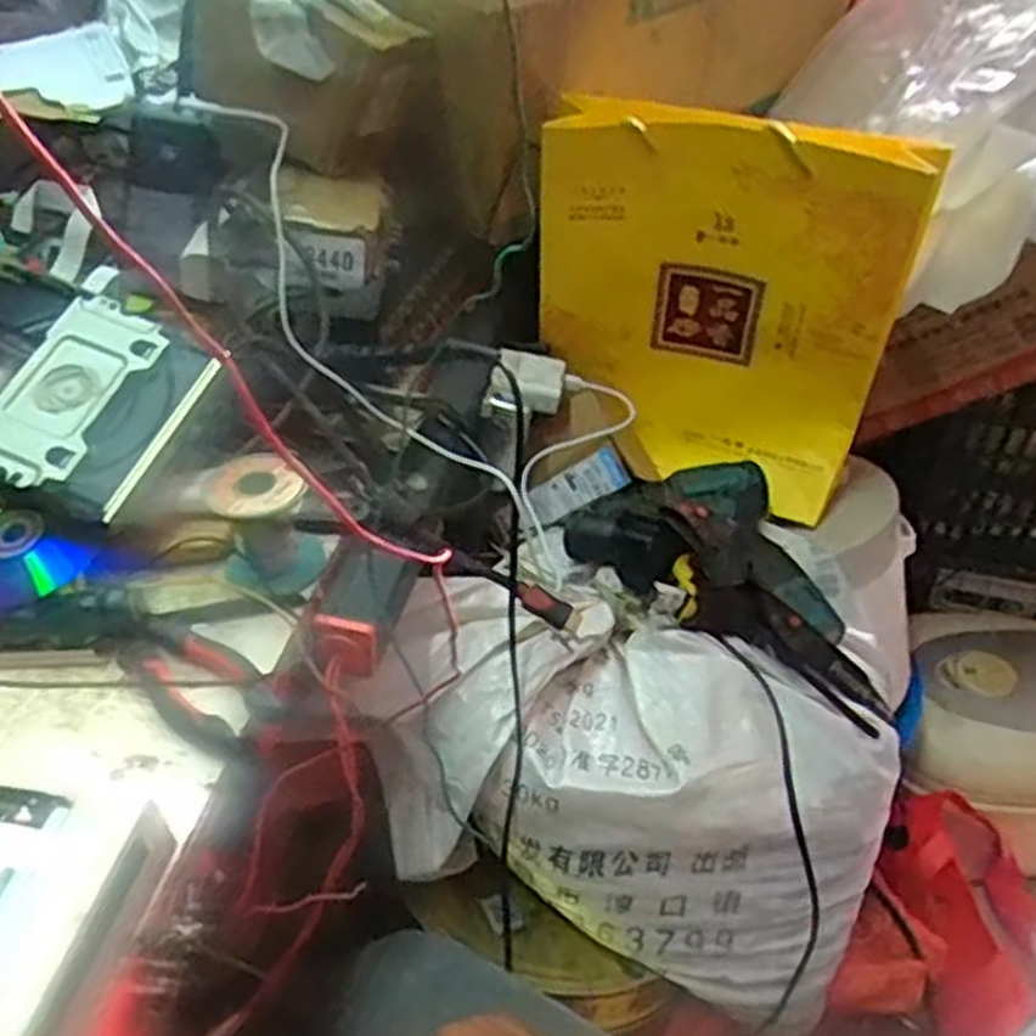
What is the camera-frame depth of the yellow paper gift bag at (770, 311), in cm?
78.3
